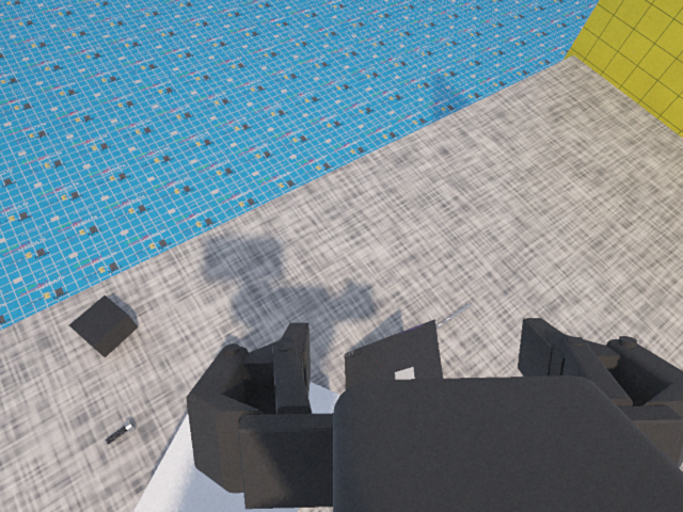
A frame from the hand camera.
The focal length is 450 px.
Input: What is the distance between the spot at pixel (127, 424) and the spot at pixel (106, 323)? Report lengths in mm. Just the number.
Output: 88
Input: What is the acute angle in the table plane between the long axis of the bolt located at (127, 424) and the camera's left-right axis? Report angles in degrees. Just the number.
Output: 40
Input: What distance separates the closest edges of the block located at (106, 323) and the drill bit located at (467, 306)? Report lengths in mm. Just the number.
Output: 277
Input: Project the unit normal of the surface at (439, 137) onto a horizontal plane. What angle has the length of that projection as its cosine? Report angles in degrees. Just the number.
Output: 90
